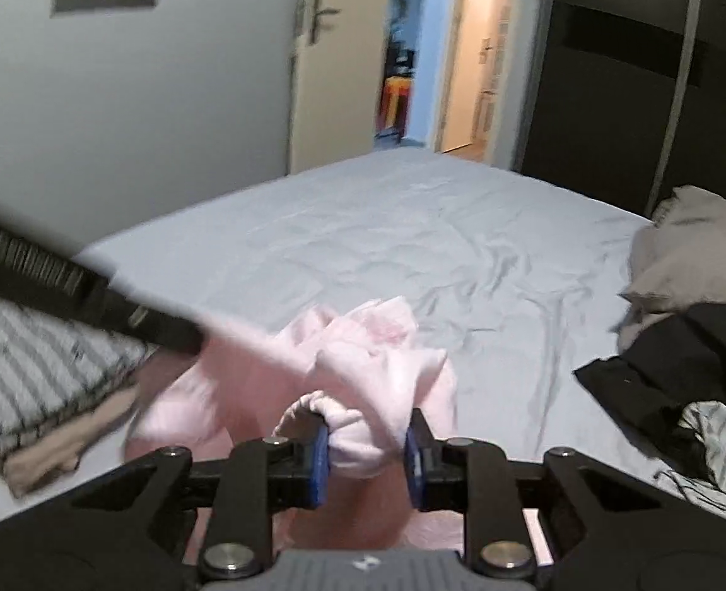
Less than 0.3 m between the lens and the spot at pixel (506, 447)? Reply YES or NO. NO
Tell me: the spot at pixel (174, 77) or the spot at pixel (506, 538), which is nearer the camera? The spot at pixel (506, 538)
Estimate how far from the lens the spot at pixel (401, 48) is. 3.74 m
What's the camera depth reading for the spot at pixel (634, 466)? 0.47 m
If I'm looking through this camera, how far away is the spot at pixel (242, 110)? 1.97 m
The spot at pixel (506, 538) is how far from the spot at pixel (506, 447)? 0.47 m
